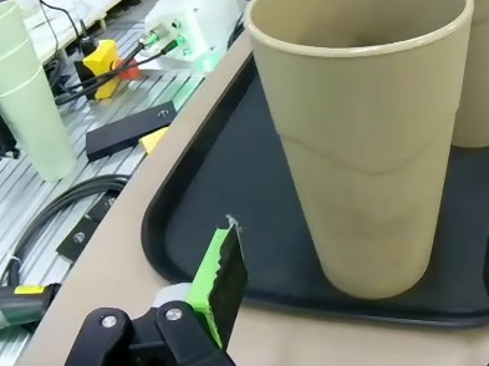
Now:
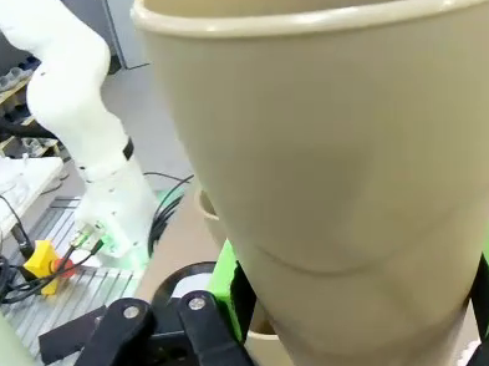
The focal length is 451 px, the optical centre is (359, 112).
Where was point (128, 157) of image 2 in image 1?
out of view
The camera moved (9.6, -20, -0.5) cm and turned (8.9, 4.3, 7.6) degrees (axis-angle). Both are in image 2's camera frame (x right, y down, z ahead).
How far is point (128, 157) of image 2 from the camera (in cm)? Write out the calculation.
Same point in image 1: out of view, so can't triangulate
Depth by eye ≈ 72.6 cm
